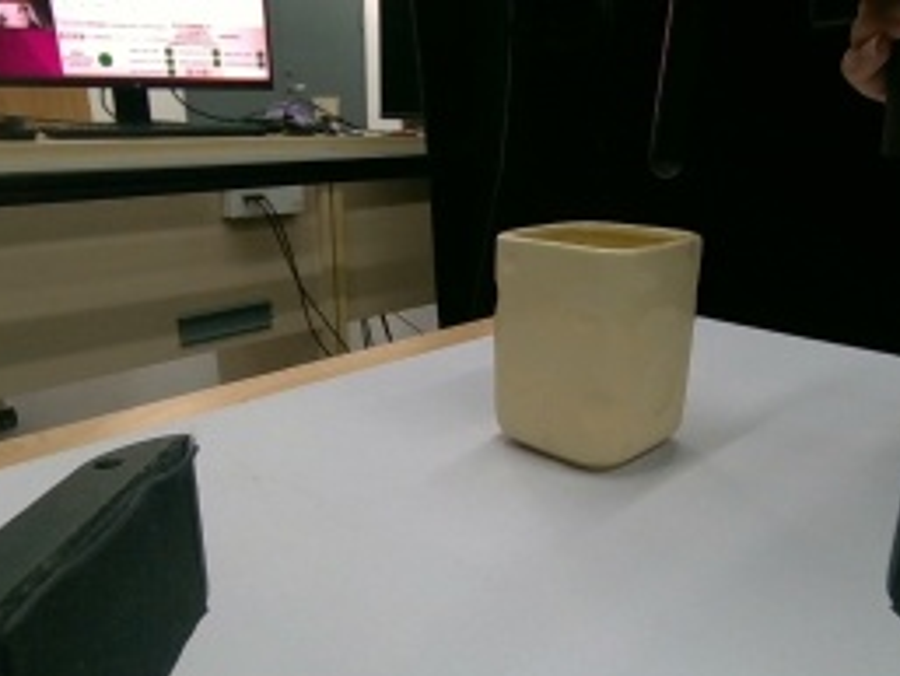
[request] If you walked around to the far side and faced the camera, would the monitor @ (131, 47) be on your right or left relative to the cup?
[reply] right
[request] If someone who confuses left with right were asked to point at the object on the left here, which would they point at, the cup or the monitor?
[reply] the cup
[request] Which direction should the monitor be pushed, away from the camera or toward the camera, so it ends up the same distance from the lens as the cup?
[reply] toward the camera
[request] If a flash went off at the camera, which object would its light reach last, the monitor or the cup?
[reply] the monitor
